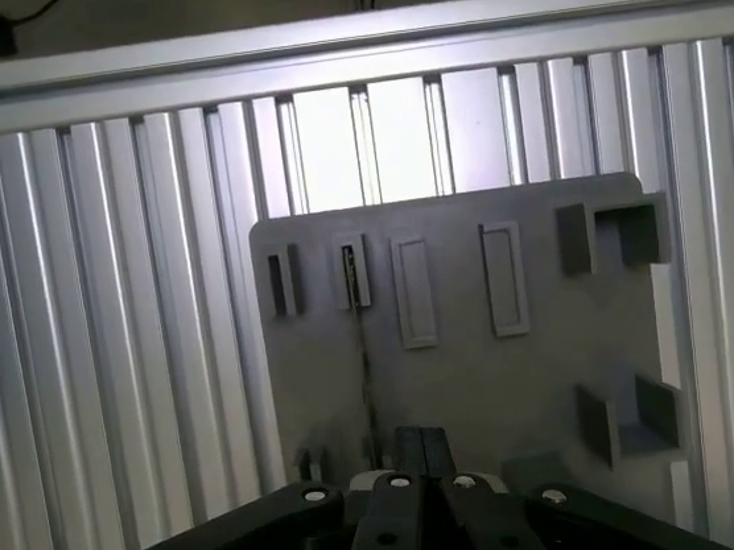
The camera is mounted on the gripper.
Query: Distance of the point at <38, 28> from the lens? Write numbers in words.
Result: One hundred twelve centimetres.
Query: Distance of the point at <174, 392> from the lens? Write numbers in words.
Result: Twenty-nine centimetres.
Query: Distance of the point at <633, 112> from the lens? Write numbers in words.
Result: Twenty-seven centimetres.
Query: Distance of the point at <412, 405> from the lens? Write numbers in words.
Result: Twenty-seven centimetres.
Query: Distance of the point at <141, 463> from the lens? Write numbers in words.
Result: Twenty-nine centimetres.
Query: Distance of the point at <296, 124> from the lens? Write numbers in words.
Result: Twenty-eight centimetres.
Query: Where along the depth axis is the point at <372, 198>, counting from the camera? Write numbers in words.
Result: Twenty-eight centimetres.
